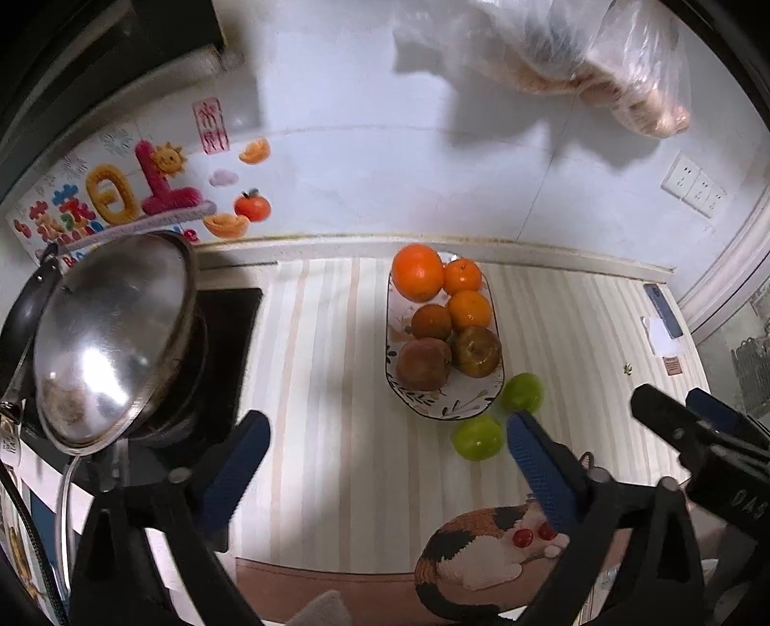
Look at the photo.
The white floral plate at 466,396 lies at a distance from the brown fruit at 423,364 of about 8 centimeters.
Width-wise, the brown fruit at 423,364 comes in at 6 centimeters.
